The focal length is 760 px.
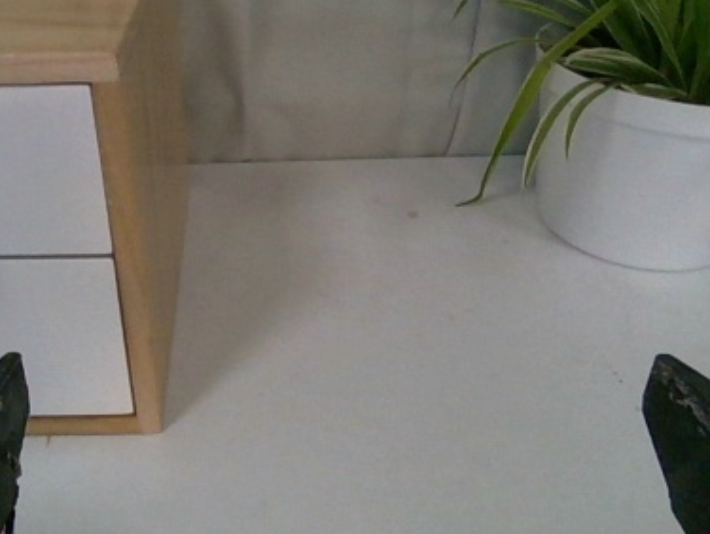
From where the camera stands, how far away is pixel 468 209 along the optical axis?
59.7 centimetres

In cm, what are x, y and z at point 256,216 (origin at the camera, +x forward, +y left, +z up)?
(57.3, 7.6, 3.8)

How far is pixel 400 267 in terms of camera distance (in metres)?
0.53

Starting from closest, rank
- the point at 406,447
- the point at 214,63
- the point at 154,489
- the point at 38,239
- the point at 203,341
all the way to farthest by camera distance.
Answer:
the point at 38,239, the point at 154,489, the point at 406,447, the point at 203,341, the point at 214,63

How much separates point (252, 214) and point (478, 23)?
0.23 metres

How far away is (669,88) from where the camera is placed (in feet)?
1.60

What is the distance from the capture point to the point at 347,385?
1.432 ft

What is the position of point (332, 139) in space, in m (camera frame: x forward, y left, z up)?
(0.641, 0.020, 0.109)

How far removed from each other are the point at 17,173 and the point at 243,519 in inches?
7.46

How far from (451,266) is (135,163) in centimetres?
28.4

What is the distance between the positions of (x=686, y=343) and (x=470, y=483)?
0.606 feet

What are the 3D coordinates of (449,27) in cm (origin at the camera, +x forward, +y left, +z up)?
(59.2, -7.4, 18.8)

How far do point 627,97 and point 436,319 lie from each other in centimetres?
17.7

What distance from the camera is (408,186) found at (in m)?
0.62

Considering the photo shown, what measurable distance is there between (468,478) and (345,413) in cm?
7.1

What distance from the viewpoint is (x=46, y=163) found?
0.29 metres

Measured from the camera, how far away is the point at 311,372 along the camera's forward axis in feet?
1.46

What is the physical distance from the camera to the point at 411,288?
51.5cm

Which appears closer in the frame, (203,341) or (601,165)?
(203,341)

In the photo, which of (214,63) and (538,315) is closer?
(538,315)

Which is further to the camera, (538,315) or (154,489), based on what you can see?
(538,315)

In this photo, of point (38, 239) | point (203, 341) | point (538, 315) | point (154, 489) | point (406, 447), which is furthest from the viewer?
point (538, 315)

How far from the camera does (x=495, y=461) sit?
1.325ft
